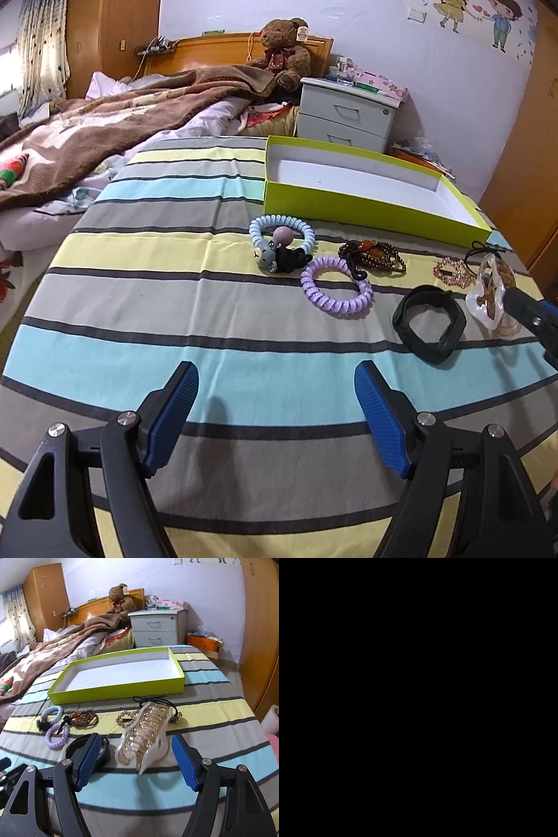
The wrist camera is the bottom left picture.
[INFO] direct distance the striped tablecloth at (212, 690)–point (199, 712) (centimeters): 6.4
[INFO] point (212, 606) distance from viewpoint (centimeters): 90.1
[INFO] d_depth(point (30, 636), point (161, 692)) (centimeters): 150.0
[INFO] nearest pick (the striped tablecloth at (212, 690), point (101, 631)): striped tablecloth at (212, 690)
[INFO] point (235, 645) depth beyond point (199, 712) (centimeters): 82.9
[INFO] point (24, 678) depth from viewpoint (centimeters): 53.5
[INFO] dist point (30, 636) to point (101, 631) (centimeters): 211.7
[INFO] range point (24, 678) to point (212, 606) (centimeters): 160.7
